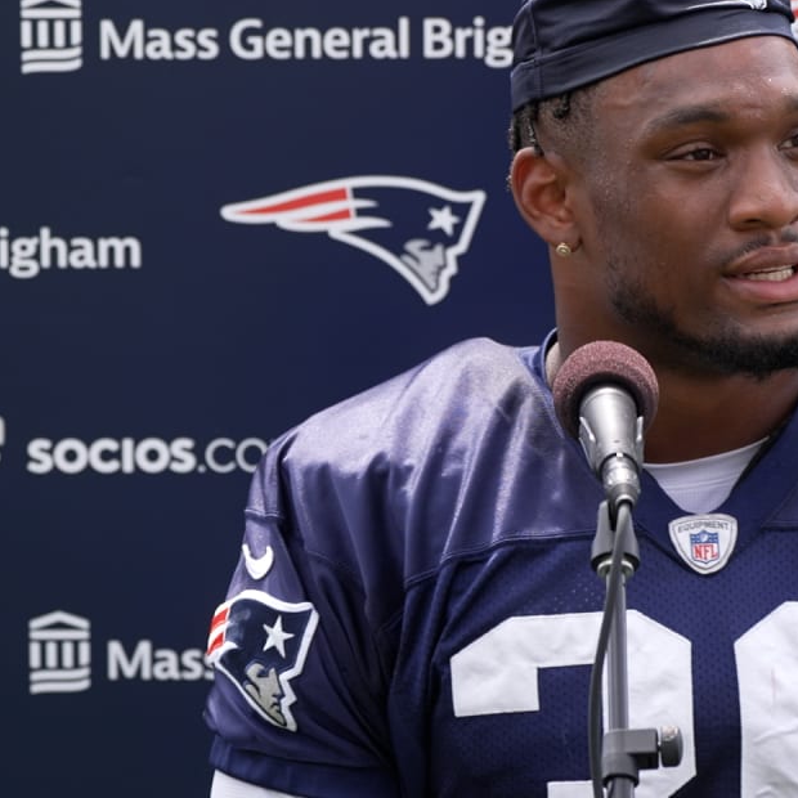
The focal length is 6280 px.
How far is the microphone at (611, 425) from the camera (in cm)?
374.3
